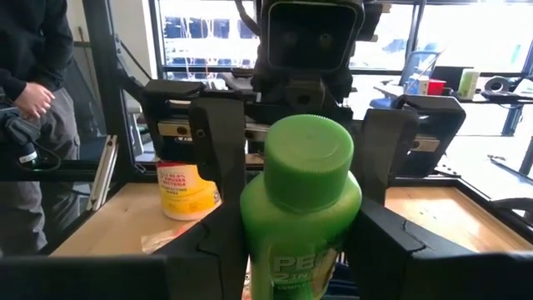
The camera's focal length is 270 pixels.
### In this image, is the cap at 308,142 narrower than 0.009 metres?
nope

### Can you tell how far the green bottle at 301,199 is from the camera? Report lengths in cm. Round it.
7

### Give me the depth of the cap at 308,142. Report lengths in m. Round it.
0.07

